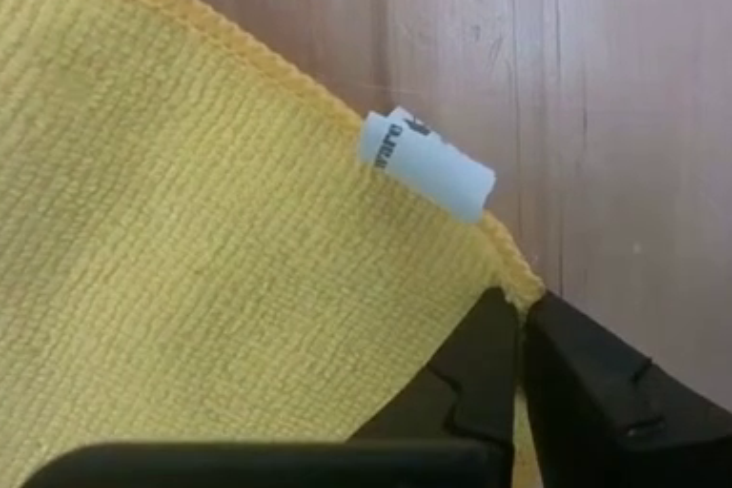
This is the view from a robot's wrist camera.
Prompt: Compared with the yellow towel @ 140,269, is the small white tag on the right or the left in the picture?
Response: right

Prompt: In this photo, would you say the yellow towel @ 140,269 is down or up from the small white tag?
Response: down

